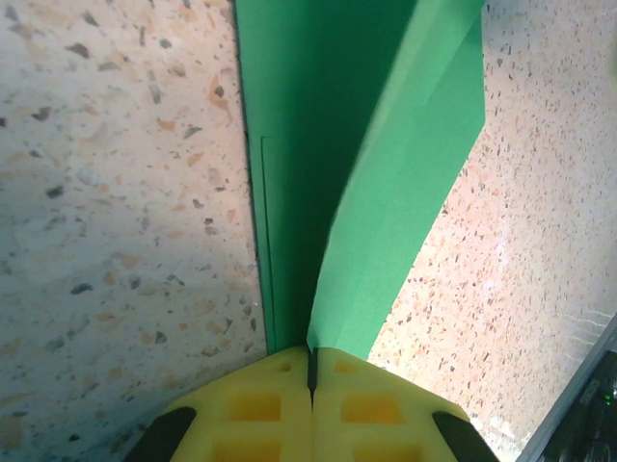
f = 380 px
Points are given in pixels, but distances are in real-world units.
Let me check the distance from pixel (237, 158) to pixel (94, 337). Round it.
approx. 4 cm
What's the distance to pixel (94, 337) from the camera position? Round it.
approx. 6 cm
Guess how far pixel (520, 192) is from the lens. Round it.
approx. 18 cm
nearer the camera? pixel (517, 359) or pixel (237, 158)
pixel (237, 158)
What's the range from the camera to pixel (308, 387)? Round it.
approx. 7 cm
What's the additional depth of pixel (387, 214) compared with pixel (316, 73)? Round it.
approx. 3 cm
